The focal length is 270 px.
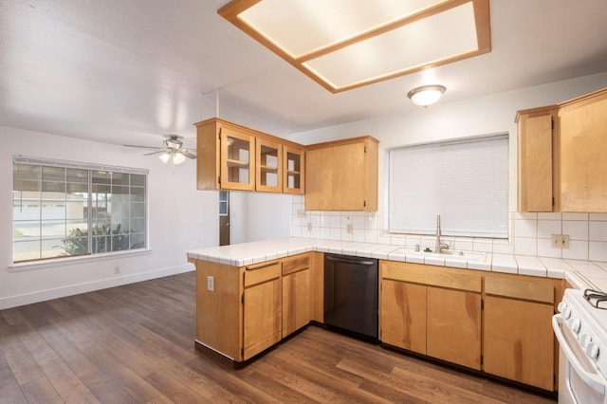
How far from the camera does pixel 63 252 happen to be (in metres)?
4.11

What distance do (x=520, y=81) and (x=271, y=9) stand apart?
2.16 metres

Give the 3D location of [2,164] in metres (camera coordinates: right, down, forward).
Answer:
(-3.89, -0.48, 3.55)

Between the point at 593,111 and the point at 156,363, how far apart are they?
12.2 ft

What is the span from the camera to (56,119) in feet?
10.7

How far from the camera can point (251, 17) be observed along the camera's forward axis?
1.51 meters

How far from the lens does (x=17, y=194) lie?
370cm

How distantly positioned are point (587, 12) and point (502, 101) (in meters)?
1.11

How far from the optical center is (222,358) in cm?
234

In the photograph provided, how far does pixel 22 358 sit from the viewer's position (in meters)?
2.41

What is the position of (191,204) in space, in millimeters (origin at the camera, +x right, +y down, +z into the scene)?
(-2298, 48, 5617)

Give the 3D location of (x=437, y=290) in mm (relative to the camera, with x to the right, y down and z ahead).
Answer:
(1112, 734, 2275)

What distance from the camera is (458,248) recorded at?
272cm

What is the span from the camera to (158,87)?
2.44 meters

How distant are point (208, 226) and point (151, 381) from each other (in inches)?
158

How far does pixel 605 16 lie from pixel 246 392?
319 cm

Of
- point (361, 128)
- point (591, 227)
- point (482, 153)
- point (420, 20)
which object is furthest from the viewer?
point (361, 128)

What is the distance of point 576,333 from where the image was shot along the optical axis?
1.17 meters

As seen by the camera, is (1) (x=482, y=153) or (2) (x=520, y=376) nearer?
(2) (x=520, y=376)

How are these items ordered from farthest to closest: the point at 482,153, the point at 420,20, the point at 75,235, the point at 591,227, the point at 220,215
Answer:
1. the point at 220,215
2. the point at 75,235
3. the point at 482,153
4. the point at 591,227
5. the point at 420,20

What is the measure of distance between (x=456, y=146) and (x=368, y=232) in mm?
1320

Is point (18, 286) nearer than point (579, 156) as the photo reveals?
No

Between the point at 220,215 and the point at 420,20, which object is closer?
the point at 420,20
